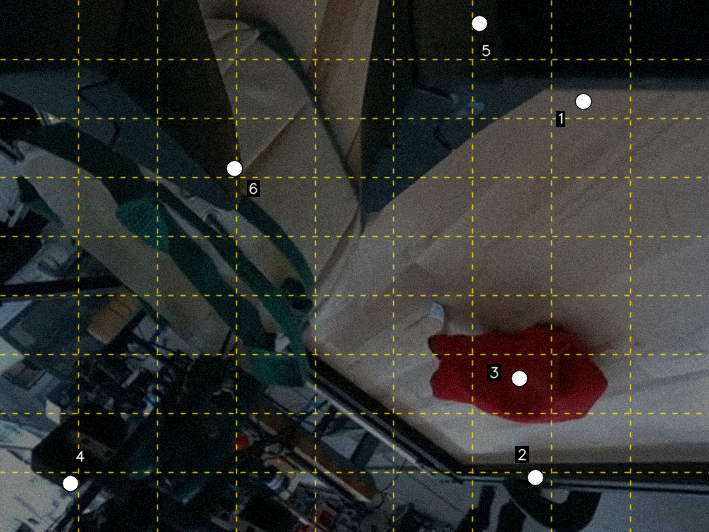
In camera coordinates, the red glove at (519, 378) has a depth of 356 millimeters.
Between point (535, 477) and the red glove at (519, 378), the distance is 292 millimeters.
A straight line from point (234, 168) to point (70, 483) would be 360 millimeters long.
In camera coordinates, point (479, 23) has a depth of 39 millimeters.
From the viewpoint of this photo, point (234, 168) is 100 millimeters away.
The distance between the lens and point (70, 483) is 353 millimeters.
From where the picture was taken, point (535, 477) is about 576 millimeters away.
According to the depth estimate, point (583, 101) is 226 millimeters from the camera.
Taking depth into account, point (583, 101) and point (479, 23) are 217 millimeters apart.
